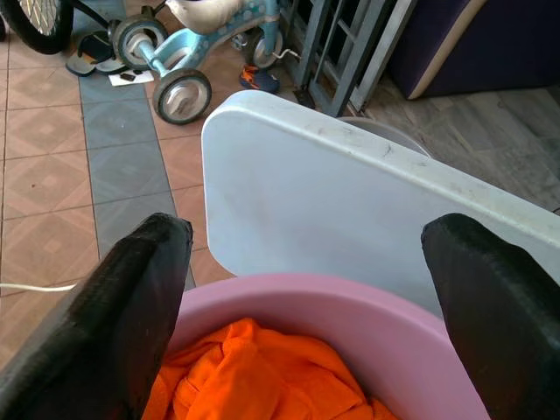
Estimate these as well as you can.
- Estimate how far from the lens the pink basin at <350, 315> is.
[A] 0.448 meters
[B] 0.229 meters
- [B] 0.229 meters
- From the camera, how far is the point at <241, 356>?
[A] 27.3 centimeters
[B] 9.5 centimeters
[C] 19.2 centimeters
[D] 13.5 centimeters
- [C] 19.2 centimeters
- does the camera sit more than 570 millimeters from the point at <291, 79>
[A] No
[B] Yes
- [B] Yes
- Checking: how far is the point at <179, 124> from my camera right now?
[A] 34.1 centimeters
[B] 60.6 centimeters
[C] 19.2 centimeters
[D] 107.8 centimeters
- [D] 107.8 centimeters
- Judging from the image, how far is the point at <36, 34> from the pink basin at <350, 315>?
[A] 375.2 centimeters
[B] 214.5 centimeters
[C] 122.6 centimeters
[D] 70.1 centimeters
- [C] 122.6 centimeters
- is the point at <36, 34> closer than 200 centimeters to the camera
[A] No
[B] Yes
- [B] Yes
